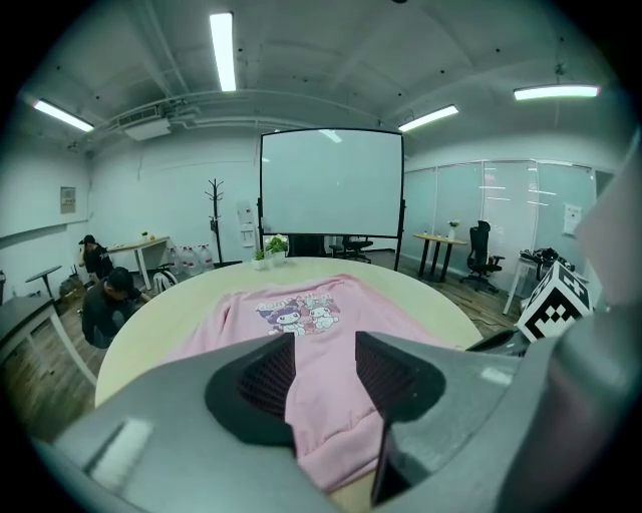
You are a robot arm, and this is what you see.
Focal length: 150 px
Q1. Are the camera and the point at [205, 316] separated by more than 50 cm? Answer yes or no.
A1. No

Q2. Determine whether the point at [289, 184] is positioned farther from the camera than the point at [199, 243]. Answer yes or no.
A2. No

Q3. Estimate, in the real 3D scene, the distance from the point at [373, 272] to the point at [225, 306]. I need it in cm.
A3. Approx. 58.1 cm

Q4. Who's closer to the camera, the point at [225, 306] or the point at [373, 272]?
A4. The point at [225, 306]

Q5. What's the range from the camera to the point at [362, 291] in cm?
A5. Approx. 42.2 cm

